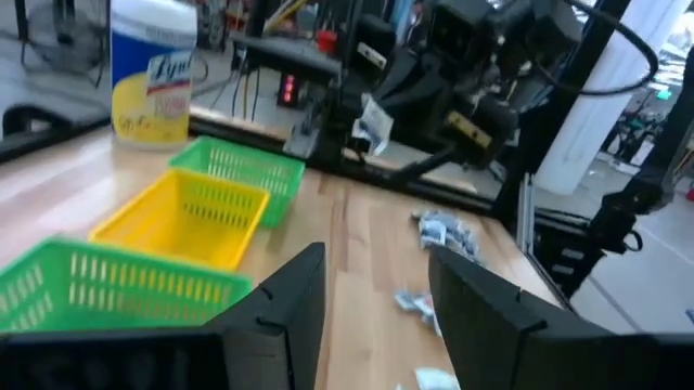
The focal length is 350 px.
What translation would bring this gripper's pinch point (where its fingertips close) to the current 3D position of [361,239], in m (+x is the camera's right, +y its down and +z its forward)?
(0.006, 0.039, 0.375)

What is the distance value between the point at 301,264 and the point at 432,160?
1.934 ft

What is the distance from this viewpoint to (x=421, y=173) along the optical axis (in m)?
0.662

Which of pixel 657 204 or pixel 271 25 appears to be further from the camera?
pixel 271 25

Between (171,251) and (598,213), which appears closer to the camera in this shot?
(171,251)

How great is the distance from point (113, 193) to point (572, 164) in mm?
4409

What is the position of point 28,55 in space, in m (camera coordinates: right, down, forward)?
(-3.028, -1.342, 3.280)

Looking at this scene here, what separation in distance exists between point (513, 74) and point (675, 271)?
384.4 centimetres

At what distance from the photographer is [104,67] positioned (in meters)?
3.336

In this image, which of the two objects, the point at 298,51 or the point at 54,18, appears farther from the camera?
the point at 54,18

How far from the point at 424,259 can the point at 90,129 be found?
53.5 cm

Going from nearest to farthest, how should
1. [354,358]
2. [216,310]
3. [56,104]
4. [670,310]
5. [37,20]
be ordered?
[216,310], [354,358], [670,310], [56,104], [37,20]

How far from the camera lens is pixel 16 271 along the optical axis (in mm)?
224

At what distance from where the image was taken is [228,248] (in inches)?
15.12

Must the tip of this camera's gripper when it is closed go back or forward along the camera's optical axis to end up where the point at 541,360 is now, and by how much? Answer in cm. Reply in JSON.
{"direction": "back", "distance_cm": 5.5}

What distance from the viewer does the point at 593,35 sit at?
1.835ft

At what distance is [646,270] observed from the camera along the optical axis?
285.3cm

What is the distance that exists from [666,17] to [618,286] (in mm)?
2225

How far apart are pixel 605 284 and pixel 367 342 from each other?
279.5 centimetres

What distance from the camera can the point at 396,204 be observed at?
626mm

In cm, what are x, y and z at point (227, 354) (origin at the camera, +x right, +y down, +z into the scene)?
(-1.3, 1.7, 3.7)

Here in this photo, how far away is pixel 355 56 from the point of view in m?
0.374

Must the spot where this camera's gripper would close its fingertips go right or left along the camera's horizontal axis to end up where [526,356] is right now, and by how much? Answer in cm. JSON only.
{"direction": "right", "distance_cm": 1.9}

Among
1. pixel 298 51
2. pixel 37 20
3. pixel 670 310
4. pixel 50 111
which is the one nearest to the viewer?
pixel 50 111

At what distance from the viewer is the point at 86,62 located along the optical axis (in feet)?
10.701

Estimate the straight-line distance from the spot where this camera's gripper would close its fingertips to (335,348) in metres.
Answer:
0.232

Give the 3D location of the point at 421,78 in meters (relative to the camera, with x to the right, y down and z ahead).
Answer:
(0.066, -0.111, 0.326)
